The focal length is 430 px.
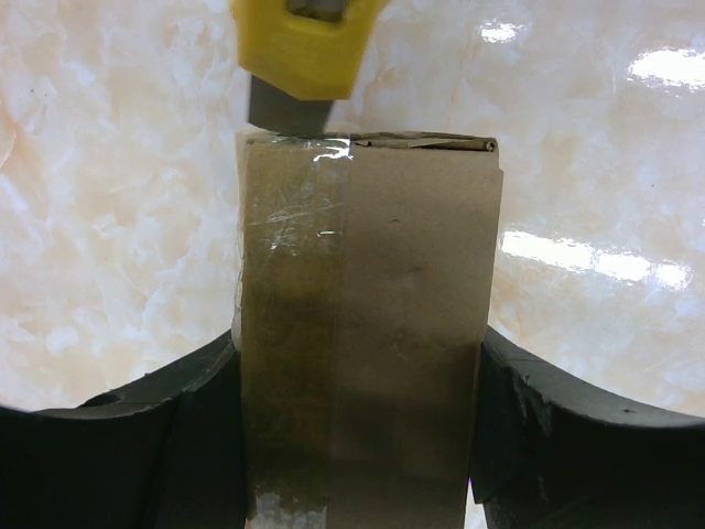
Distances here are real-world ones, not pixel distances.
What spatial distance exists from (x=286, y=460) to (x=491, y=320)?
127mm

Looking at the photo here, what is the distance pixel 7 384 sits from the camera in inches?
10.71

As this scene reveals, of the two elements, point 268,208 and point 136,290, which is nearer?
point 268,208

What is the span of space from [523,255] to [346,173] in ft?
0.42

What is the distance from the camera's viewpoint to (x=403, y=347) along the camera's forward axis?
10.4 cm

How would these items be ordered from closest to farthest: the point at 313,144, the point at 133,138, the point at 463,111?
the point at 313,144, the point at 463,111, the point at 133,138

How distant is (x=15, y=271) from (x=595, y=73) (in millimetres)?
325

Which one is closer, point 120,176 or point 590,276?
point 590,276

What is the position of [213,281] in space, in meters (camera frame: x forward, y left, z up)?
(0.230, 0.077, -0.009)

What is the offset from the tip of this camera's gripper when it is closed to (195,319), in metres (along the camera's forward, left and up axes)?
(0.087, 0.090, -0.010)

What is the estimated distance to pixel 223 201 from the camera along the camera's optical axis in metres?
0.22

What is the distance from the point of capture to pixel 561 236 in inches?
7.53

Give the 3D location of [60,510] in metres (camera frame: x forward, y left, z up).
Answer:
(0.050, 0.035, -0.029)

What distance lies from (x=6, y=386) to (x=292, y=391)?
272 millimetres

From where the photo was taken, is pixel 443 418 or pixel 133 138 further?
pixel 133 138

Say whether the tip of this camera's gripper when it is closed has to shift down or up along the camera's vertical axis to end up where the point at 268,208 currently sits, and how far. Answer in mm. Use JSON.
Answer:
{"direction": "up", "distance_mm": 32}

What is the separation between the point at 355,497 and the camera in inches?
4.36

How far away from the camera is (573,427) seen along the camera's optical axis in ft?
0.20

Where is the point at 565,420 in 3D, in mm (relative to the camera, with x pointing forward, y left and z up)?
(64, -31, -23)

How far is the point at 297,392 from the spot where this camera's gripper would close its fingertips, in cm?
4.8

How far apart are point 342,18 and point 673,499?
0.08m

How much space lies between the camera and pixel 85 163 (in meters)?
0.23

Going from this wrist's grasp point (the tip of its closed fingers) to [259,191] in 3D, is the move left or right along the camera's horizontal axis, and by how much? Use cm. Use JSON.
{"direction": "left", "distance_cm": 2.4}

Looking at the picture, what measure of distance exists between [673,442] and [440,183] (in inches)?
2.60

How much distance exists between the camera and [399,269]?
0.10 metres

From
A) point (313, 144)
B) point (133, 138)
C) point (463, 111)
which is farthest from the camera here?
point (133, 138)

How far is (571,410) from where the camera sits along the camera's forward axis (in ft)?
0.21
